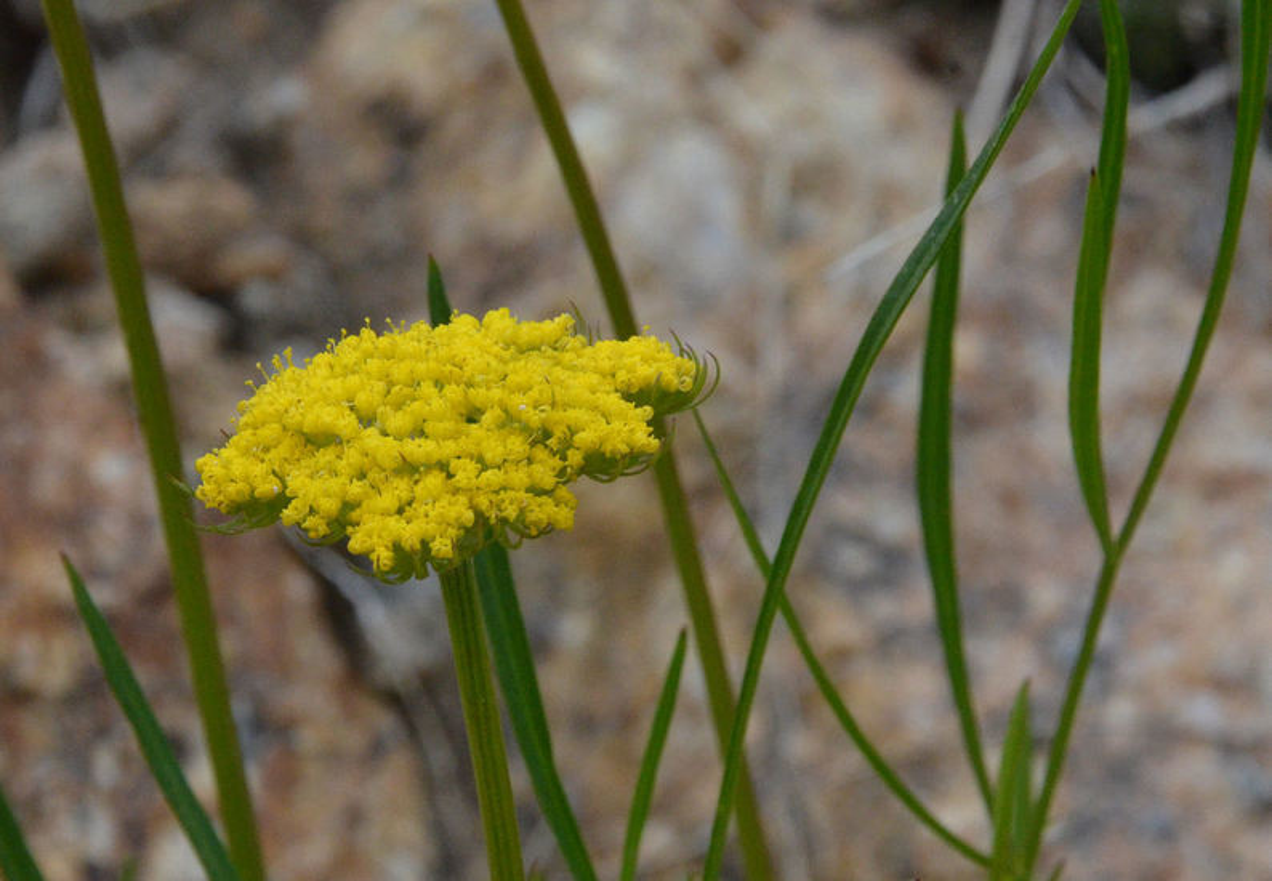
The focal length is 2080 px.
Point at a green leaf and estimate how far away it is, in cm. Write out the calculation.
Pixel: (939, 479)
Opposite edges: (958, 114), (987, 806)
Apparent span = √((987 − 958)² + (806 − 114)²) = 693 px
Actual span ≈ 4.6 cm
Depth = focal length × actual span ÷ apparent span = 2080 × 4.6 ÷ 693 = 13.8 cm
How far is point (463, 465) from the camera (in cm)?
10.3
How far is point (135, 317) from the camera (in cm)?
12.9
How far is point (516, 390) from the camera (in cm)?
10.6
